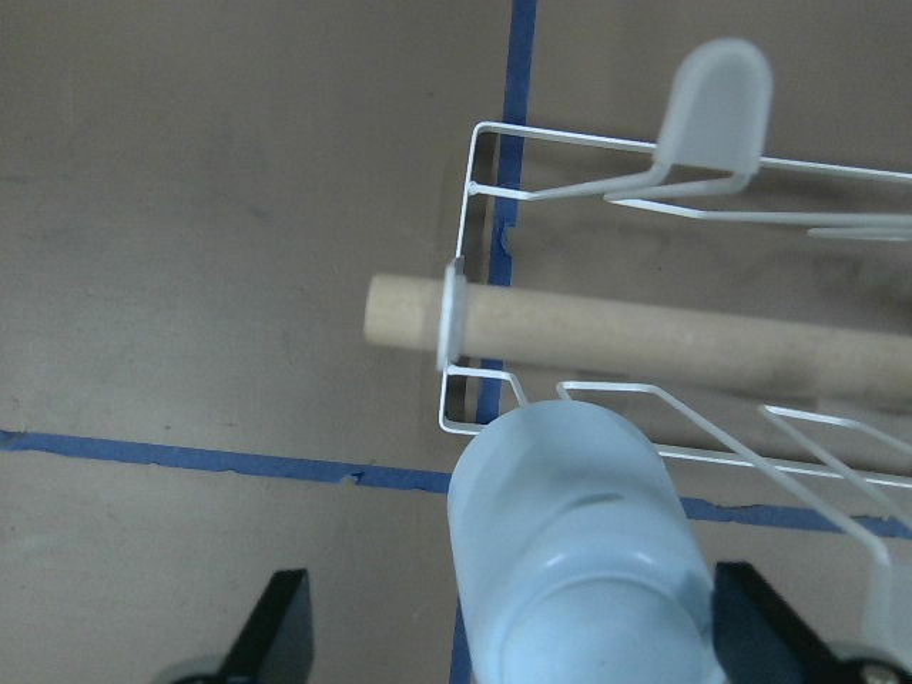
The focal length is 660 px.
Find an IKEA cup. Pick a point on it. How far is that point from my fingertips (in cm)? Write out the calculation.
Where the fingertips would meet: pixel (507, 580), depth ≈ 16.0 cm
IKEA cup: pixel (570, 542), depth ≈ 14.7 cm
Ahead = object depth - fingertip depth = 14.7 - 16.0 = -1.3 cm
Right of the fingertips ≈ 1.3 cm
Down from the fingertips ≈ -1.3 cm
Total distance = √(ahead² + right² + down²) = √((-1.3)² + 1.3² + (-1.3)²) = 2.3 cm
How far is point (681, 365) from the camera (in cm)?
12.1
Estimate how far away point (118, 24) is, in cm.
28.5
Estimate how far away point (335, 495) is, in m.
0.31
